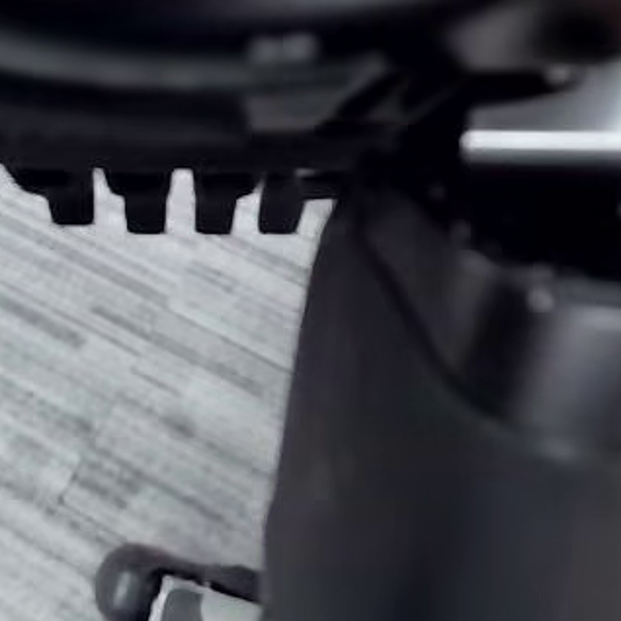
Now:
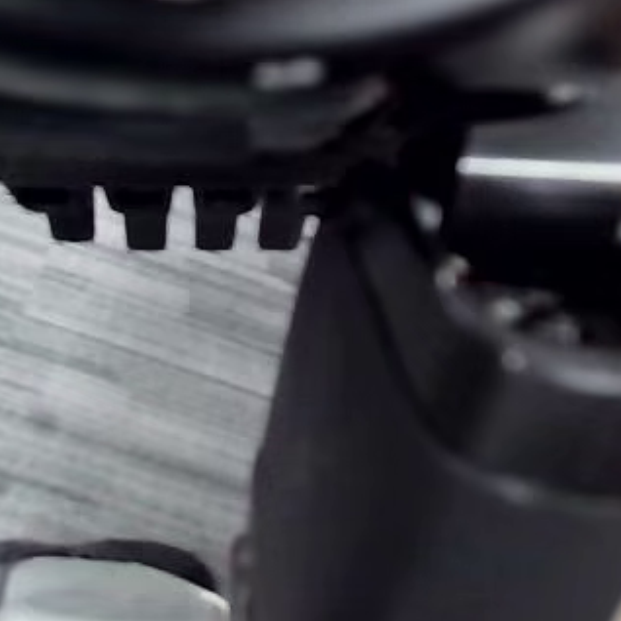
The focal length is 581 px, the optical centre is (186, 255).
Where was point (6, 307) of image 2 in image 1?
[155, 299]
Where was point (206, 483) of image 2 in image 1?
hidden
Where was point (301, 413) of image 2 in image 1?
on the gripper
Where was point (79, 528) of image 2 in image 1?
[209, 547]
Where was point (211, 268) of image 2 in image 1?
hidden
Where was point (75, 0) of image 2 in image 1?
moved
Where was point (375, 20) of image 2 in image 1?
moved
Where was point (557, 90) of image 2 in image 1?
moved
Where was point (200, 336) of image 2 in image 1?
hidden
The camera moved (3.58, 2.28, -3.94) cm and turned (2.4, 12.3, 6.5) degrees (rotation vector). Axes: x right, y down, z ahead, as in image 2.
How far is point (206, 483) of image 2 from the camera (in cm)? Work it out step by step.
Same point in image 1: hidden, so can't triangulate
Estimated depth: about 51.4 cm
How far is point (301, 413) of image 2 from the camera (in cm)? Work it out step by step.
Same point in image 1: it moves with the camera, so can't triangulate
Estimated depth: about 6.6 cm
